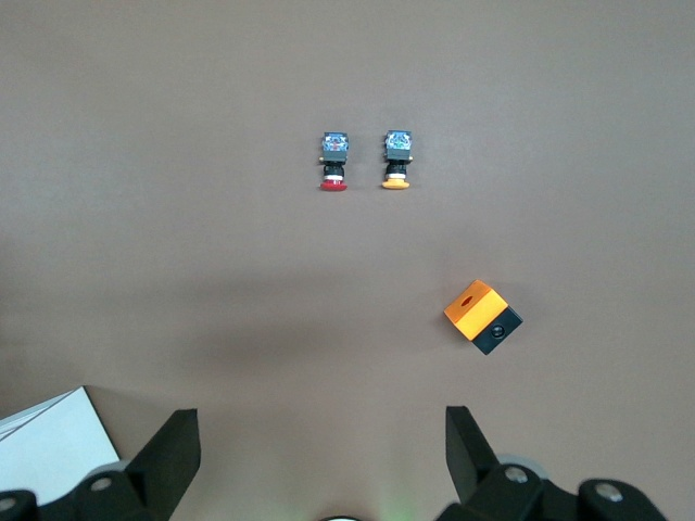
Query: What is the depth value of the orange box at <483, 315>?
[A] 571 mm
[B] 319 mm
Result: A
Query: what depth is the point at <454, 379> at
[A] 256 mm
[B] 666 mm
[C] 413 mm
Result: B
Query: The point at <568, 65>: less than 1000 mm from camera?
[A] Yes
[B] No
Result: A
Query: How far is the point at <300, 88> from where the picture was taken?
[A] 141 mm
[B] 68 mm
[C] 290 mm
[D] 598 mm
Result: D
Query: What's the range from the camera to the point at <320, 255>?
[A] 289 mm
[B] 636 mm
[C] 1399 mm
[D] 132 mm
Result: B
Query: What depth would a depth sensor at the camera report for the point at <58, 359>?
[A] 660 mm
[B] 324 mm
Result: A
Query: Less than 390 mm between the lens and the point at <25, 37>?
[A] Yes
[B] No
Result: B
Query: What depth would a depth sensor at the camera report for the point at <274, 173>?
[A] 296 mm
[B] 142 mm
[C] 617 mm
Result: C
